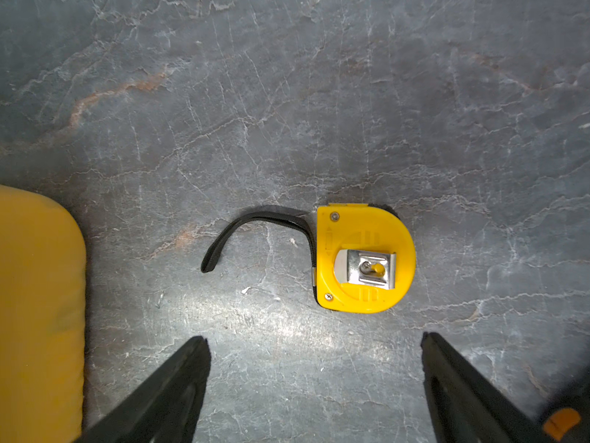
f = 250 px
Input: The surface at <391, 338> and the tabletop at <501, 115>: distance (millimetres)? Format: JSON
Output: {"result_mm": 142}
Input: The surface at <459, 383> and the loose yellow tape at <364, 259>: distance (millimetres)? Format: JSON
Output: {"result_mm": 69}
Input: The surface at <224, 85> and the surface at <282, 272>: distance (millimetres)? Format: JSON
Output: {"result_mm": 121}
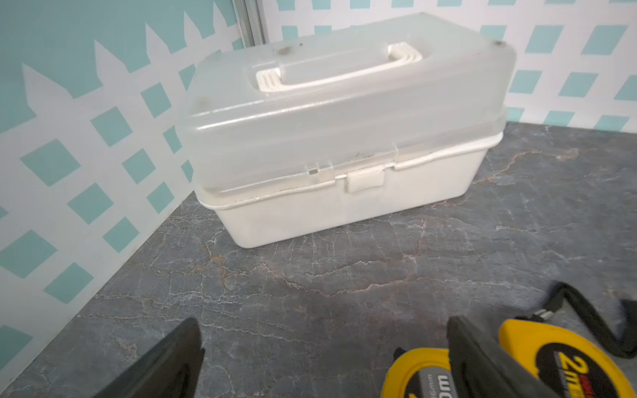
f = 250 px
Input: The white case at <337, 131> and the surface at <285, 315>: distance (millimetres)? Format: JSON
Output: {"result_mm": 138}
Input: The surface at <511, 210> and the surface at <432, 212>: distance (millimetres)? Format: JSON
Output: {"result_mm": 76}
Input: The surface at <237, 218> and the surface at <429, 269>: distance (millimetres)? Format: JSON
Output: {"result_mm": 165}
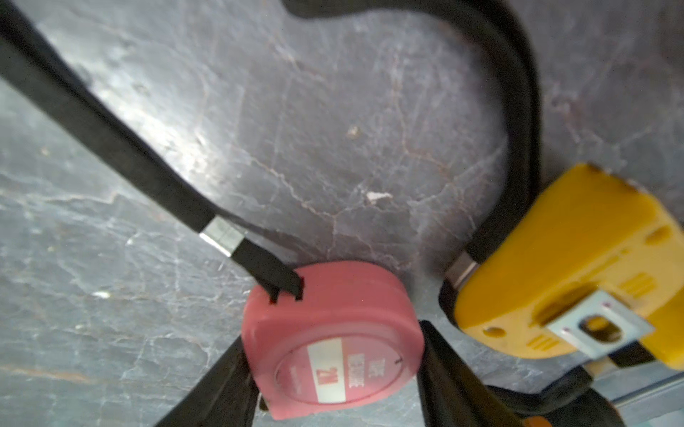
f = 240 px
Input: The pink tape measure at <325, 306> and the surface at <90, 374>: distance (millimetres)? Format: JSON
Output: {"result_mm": 114}
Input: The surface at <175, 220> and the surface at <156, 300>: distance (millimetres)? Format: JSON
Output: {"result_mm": 35}
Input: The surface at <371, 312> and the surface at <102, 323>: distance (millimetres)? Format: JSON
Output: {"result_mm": 98}
